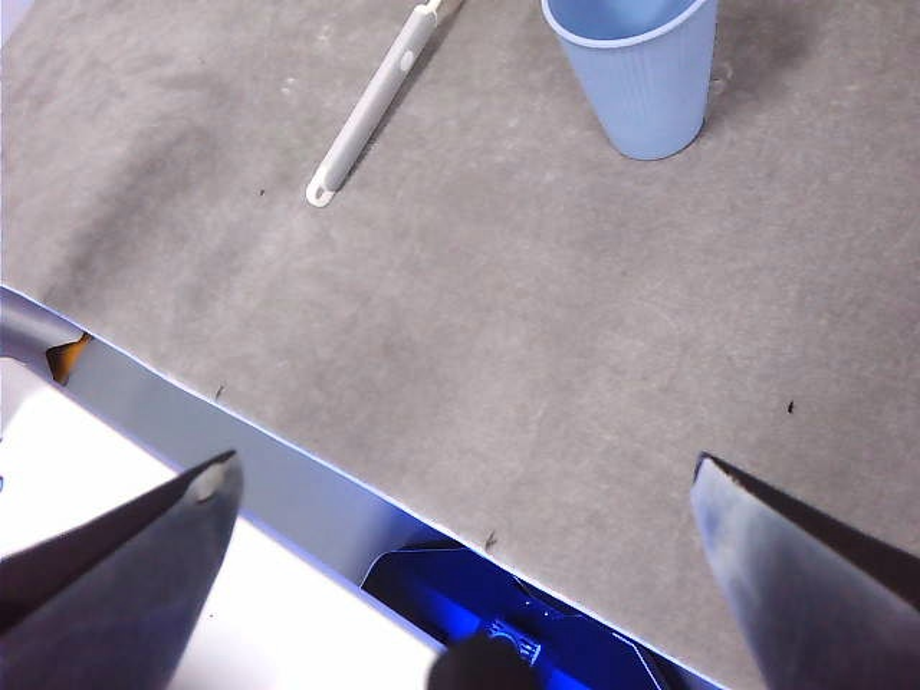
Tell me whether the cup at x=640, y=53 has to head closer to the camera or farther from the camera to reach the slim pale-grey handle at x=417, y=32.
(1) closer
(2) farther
(2) farther
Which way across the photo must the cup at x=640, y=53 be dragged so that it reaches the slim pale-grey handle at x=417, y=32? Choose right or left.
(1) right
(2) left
(2) left
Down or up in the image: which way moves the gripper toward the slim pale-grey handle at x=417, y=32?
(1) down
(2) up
(2) up
